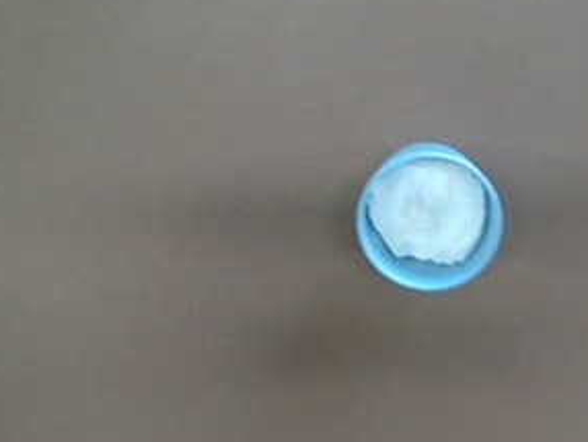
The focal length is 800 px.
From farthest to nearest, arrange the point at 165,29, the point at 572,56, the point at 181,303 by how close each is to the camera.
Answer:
the point at 181,303
the point at 165,29
the point at 572,56

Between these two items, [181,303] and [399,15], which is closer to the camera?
[399,15]

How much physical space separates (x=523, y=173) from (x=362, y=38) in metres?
0.14

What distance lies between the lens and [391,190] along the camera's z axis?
1.502 feet

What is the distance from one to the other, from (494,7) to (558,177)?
119mm

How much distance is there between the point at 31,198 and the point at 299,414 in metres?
0.24

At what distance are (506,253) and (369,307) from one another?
10.3 cm

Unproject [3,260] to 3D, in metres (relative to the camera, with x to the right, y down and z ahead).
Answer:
(-0.203, 0.028, 0.587)

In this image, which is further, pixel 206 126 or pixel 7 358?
pixel 7 358

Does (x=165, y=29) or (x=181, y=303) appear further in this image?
(x=181, y=303)

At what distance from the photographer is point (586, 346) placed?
1.785 feet

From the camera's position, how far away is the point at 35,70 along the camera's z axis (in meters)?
0.55

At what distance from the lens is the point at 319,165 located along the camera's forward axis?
1.769ft

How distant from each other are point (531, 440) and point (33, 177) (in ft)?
1.31

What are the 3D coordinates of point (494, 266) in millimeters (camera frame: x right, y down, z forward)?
(139, 31, 539)

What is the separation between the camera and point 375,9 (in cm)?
50.9

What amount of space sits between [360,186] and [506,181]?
0.10 metres

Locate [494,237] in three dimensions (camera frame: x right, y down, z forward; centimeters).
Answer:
(11.4, 0.9, 44.3)

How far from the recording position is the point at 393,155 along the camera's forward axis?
48.1cm

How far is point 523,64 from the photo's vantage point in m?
0.50

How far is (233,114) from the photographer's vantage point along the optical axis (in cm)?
53.9

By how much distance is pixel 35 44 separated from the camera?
0.55 metres

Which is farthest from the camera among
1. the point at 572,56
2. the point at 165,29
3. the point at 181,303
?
the point at 181,303
